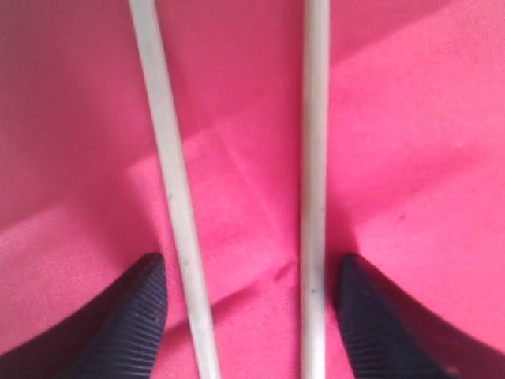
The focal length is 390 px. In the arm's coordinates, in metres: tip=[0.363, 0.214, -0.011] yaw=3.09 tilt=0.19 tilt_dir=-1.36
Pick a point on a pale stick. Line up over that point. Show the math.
Pale stick: at (144, 16)
Going straight down, the gripper lands at: (256, 283)
Gap right in the picture ≈ -0.032 m
Gap up in the picture ≈ 0.077 m
Picture right, in the arm's axes = (cos(yaw), sin(yaw)) = (cos(3.09), sin(3.09)) = (-0.999, 0.052)
Picture up, in the arm's axes = (-sin(yaw), cos(yaw)) = (-0.052, -0.999)
Move = gap right × picture right + gap up × picture up = -0.032 × (-0.999, 0.052) + 0.077 × (-0.052, -0.999) = (0.028, -0.079) m
Goal = tip + move = (0.363, 0.214) + (0.028, -0.079) = (0.391, 0.135) m
Length of the move = √(0.028² + (-0.079)²) = 0.084 m
Lined up already (within 0.02 m)? 0.084 ≥ 0.02, so no
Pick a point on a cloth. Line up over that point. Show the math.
Cloth: at (416, 174)
Going straight down, the gripper lands at: (256, 283)
Gap right in the picture ≈ 0.046 m
Gap up in the picture ≈ 0.034 m
Picture right, in the arm's axes = (cos(yaw), sin(yaw)) = (cos(3.09), sin(3.09)) = (-0.999, 0.052)
Picture up, in the arm's axes = (-sin(yaw), cos(yaw)) = (-0.052, -0.999)
Move = gap right × picture right + gap up × picture up = 0.046 × (-0.999, 0.052) + 0.034 × (-0.052, -0.999) = (-0.048, -0.032) m
Goal = tip + move = (0.363, 0.214) + (-0.048, -0.032) = (0.315, 0.182) m
Length of the move = √((-0.048)² + (-0.032)²) = 0.058 m
Lined up already (within 0.02 m)? 0.058 ≥ 0.02, so no
